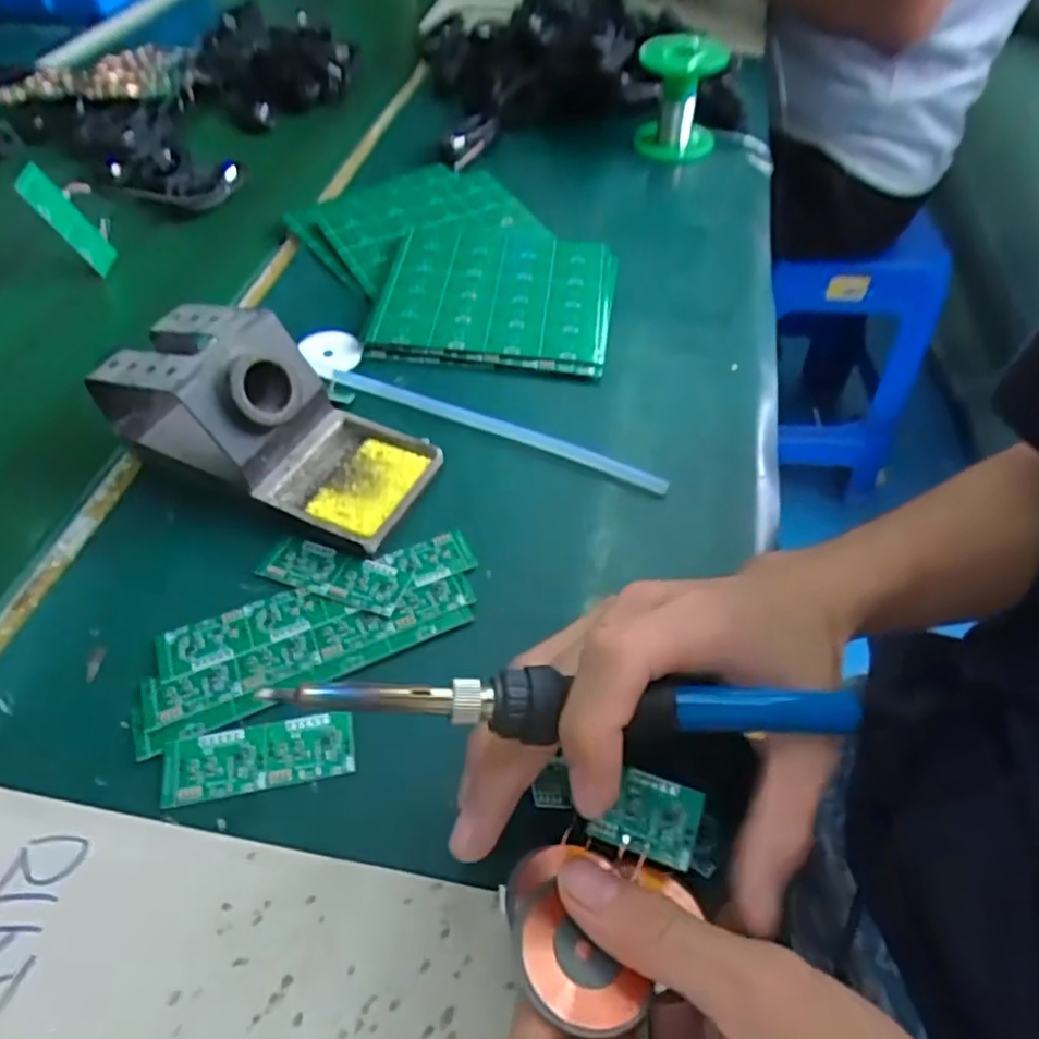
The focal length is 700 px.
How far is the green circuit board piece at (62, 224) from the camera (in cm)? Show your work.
Opposite edges: (20, 172), (113, 264)
Physical size: about 8.9 cm
Size in pixels = sqrt((113 - 20)^2 + (264 - 172)^2) = 131 px
Distance = focal length * physical size / size in pixels = 700 * 8.9 / 131 = 47.6 cm
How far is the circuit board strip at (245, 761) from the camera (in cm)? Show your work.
Opposite edges: (161, 778), (354, 740)
Physical size: about 7.8 cm
Size in pixels = sqrt((354 - 161)^2 + (778 - 740)^2) = 197 px
Distance = focal length * physical size / size in pixels = 700 * 7.8 / 197 = 27.7 cm
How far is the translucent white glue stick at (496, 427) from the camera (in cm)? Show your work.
Opposite edges: (333, 372), (667, 488)
Physical size: about 19.9 cm
Size in pixels = sqrt((667 - 333)^2 + (488 - 372)^2) = 354 px
Distance = focal length * physical size / size in pixels = 700 * 19.9 / 354 = 39.4 cm
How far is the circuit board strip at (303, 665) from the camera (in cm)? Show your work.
Opposite edges: (133, 729), (472, 587)
Physical size: about 16.1 cm
Size in pixels = sqrt((472 - 133)^2 + (729 - 587)^2) = 368 px
Distance = focal length * physical size / size in pixels = 700 * 16.1 / 368 = 30.6 cm
